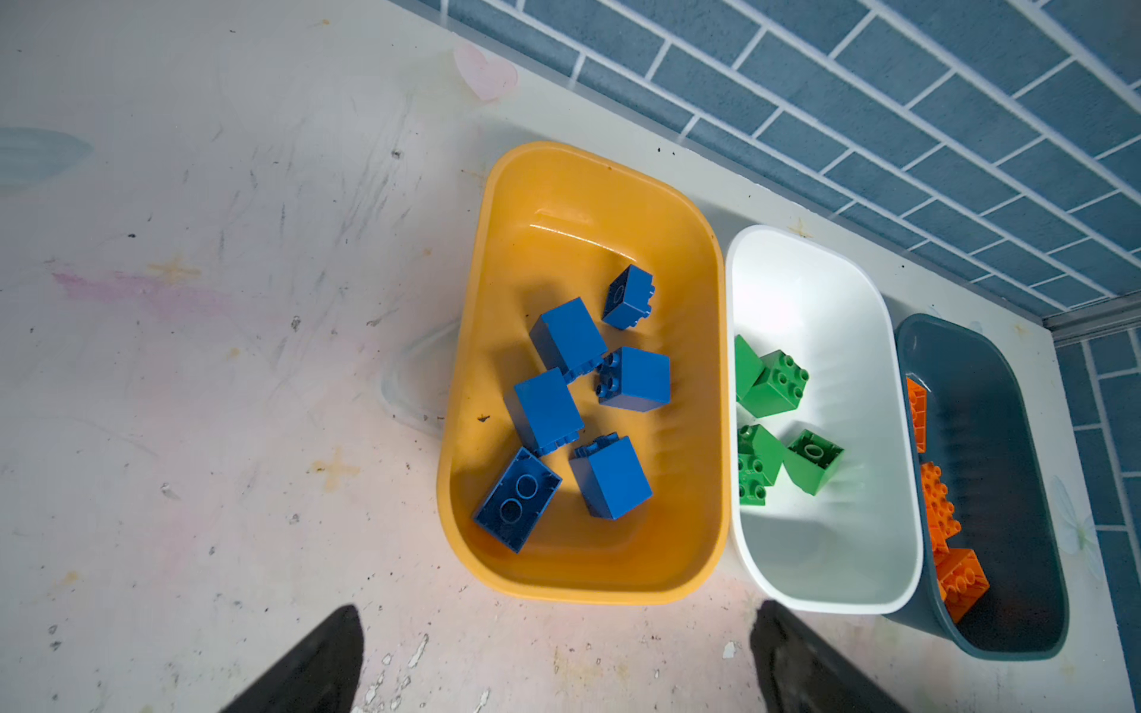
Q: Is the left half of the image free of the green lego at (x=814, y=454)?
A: yes
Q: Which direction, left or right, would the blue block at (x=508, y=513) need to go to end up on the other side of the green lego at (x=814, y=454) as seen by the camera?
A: right
